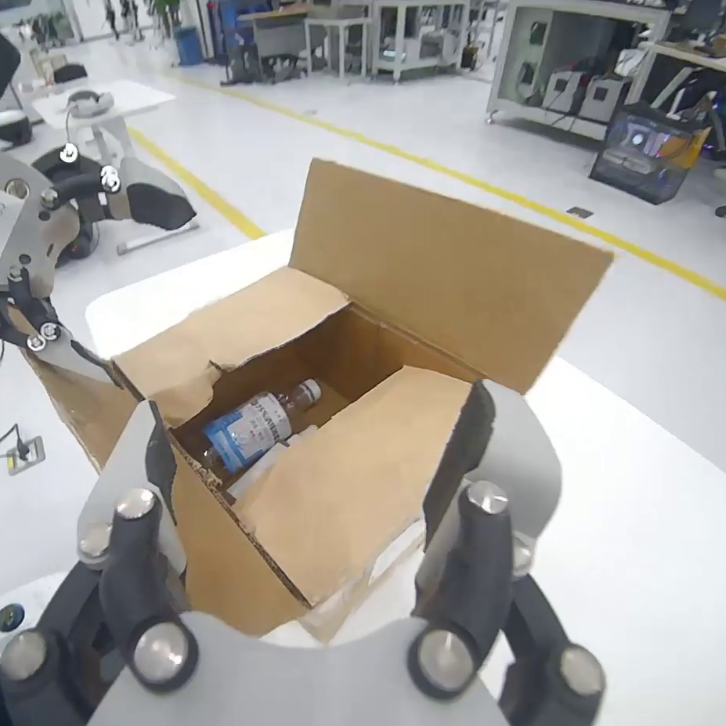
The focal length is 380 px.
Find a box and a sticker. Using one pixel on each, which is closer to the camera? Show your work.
Box: pixel (397, 276), depth ≈ 34.3 cm
Sticker: pixel (243, 435), depth ≈ 41.3 cm
Compare the depths: 34.3 < 41.3
Answer: box
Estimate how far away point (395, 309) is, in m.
0.35
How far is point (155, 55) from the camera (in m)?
5.24
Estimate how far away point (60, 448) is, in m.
1.23
